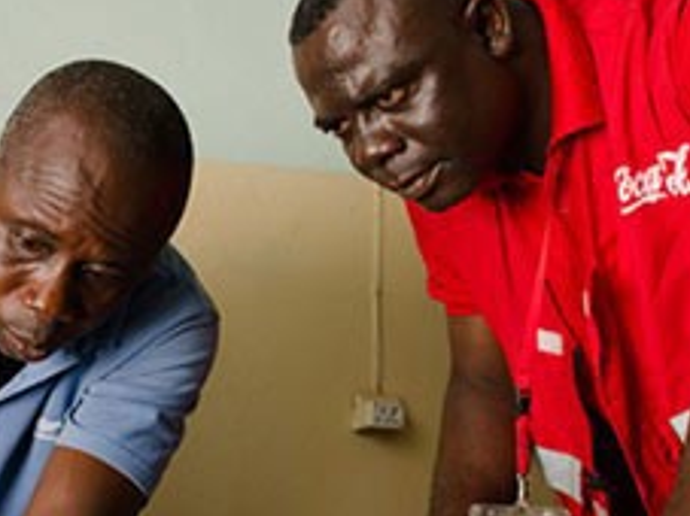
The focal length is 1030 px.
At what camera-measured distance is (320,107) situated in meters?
1.15

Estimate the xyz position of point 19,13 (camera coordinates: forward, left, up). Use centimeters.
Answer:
(183, 60, 46)

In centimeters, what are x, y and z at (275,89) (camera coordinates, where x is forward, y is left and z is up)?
(210, 14, 34)

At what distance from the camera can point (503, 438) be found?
1541mm

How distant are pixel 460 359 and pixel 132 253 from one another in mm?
704

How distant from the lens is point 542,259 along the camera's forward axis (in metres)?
1.21

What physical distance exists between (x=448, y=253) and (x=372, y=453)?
802 mm

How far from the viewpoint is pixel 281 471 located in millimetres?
2054

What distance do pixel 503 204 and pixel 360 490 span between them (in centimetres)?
100

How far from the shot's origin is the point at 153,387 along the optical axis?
112 centimetres

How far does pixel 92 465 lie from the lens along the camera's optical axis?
1044mm

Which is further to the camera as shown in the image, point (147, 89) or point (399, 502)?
point (399, 502)

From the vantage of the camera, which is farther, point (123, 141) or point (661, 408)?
point (661, 408)

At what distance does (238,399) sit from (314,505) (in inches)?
10.0

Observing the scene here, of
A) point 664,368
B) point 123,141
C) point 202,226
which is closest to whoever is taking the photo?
point 123,141

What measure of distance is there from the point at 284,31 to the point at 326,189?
0.33 metres

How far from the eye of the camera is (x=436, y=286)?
1.55 m

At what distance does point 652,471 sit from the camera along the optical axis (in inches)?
48.4

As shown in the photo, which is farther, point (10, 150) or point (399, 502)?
point (399, 502)

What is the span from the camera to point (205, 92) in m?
2.02

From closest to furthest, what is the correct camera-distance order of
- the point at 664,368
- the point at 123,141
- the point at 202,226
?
1. the point at 123,141
2. the point at 664,368
3. the point at 202,226

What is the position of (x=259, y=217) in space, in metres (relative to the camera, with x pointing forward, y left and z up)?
(2.05, 0.17, 0.08)

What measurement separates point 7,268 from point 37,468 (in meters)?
0.29
